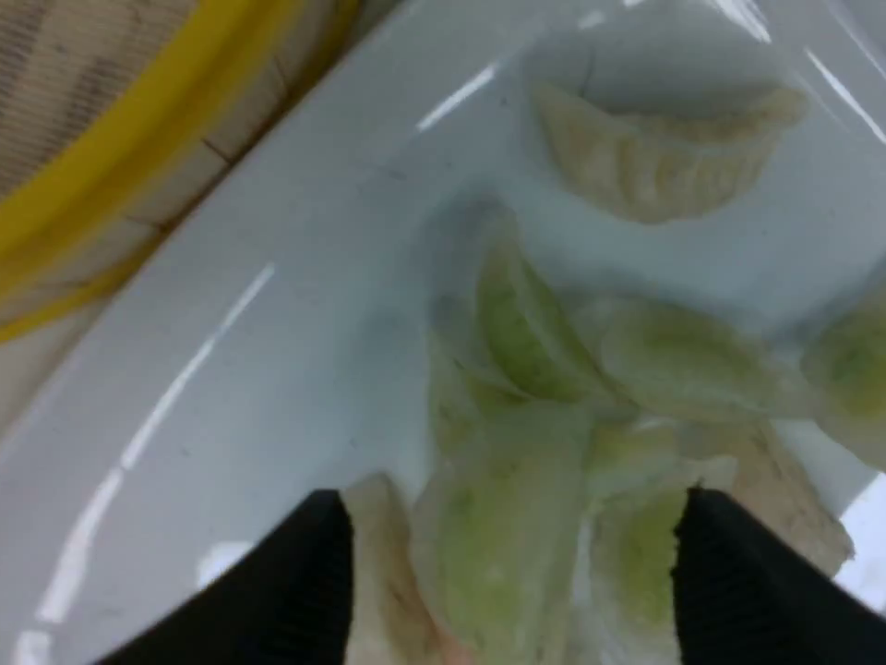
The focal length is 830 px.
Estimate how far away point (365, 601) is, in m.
0.169
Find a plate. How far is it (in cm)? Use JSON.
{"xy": [234, 393], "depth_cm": 17.0}
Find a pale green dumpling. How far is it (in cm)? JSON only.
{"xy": [699, 372], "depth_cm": 17.6}
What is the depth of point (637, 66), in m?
0.167
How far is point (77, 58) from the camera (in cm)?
15.9
